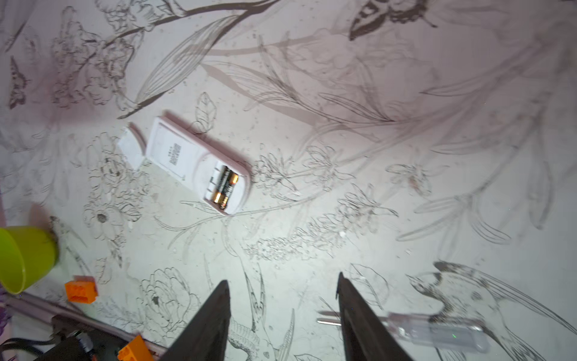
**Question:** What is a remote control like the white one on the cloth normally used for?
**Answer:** It's used to operate a device from a distance by pressing its buttons.

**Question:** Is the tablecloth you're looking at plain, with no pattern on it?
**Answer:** No, it has a floral pattern.

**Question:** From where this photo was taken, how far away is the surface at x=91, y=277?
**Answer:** ~36.1 centimeters

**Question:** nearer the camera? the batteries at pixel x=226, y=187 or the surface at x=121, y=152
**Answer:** the batteries at pixel x=226, y=187

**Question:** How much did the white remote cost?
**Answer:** I can't tell its price from the photo.

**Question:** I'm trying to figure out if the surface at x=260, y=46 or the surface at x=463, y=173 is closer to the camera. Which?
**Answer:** the surface at x=463, y=173

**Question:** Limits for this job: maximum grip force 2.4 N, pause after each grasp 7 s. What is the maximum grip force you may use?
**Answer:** 2.4 N

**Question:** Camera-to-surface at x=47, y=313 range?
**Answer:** ~42.8 centimeters

